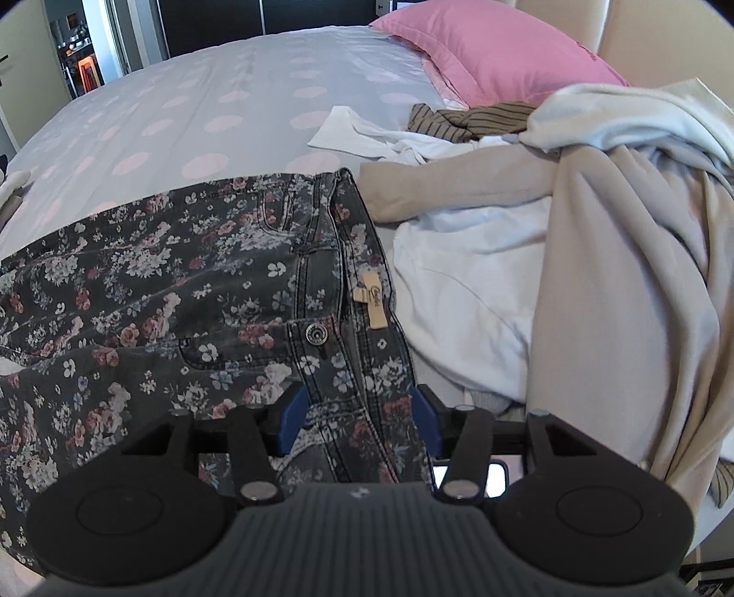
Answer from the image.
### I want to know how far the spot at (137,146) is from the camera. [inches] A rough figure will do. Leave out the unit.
20

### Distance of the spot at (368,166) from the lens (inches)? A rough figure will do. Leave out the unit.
15

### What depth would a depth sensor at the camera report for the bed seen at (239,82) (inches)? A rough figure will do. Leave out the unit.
26

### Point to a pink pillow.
(496,50)

